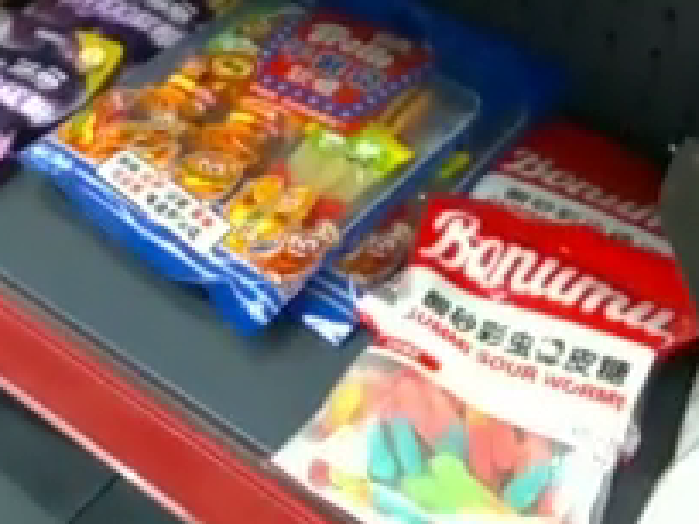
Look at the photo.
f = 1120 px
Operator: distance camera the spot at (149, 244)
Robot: 520 mm
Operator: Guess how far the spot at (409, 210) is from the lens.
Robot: 563 mm
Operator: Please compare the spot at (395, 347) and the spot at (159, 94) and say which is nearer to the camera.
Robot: the spot at (395, 347)
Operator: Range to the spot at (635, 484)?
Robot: 476 mm
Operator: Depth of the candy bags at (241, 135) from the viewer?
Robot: 564 mm
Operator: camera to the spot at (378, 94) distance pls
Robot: 596 mm
